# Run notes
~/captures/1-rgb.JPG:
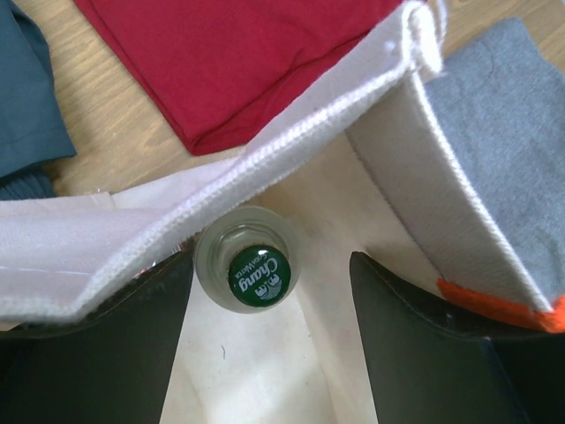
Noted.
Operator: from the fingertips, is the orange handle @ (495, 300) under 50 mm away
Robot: no
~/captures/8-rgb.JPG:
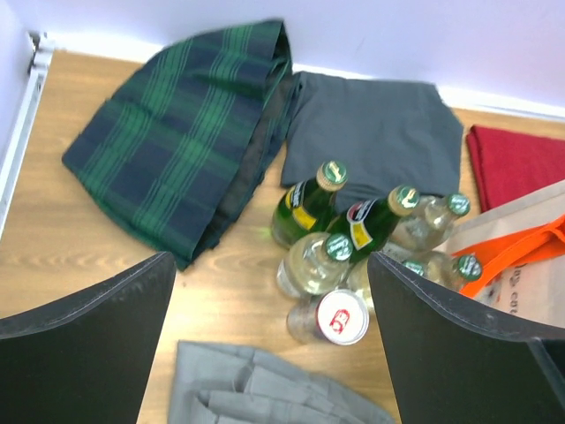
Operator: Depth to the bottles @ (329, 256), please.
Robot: I'd estimate 316 mm.
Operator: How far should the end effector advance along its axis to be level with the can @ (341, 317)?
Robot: Roughly 58 mm.
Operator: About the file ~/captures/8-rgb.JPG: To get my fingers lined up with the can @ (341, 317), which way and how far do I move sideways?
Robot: 61 mm to the right, approximately.
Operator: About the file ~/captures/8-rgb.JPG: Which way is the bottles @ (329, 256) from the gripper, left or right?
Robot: Easy: right.
